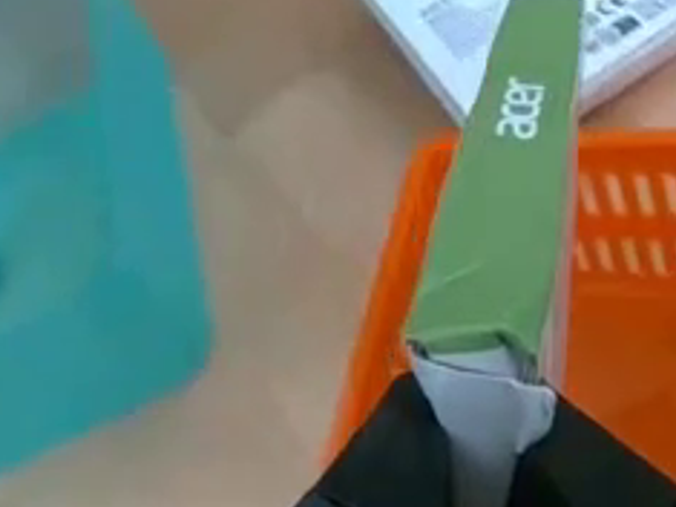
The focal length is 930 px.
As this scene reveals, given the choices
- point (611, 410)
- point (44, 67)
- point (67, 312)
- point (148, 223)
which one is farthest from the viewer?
point (44, 67)

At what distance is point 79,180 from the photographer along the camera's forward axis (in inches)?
15.37

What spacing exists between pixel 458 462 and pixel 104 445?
0.249 metres

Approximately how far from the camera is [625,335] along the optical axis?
0.251 metres

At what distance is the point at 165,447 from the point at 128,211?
0.079 m

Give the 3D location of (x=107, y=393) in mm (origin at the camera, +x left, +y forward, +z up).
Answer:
(75, 303, -45)

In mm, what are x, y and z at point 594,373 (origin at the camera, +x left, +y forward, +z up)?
(-69, 249, -32)

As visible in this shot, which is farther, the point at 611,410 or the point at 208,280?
the point at 208,280

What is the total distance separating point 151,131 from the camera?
1.111 ft

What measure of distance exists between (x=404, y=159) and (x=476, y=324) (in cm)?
23.8

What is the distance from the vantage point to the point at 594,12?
0.291m

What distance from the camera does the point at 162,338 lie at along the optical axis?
290 millimetres

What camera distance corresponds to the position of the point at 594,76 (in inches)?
11.07

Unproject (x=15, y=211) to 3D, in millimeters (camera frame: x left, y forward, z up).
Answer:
(137, 399, 18)

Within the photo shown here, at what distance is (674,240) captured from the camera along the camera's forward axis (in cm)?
23.8

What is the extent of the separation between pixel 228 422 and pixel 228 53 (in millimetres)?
166

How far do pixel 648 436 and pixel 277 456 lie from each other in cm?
10.9

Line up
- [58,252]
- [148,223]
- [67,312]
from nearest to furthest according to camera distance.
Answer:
[67,312]
[148,223]
[58,252]

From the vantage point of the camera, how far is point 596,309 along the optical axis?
0.259 meters

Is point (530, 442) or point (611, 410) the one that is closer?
point (530, 442)

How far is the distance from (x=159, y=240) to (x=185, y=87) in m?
0.112

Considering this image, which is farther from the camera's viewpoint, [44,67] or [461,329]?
[44,67]

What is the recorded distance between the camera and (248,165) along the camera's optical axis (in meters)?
0.352
